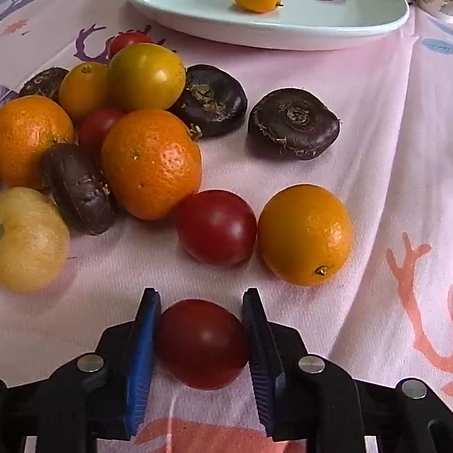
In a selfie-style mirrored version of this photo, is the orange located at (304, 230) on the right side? no
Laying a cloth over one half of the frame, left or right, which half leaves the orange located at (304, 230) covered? right
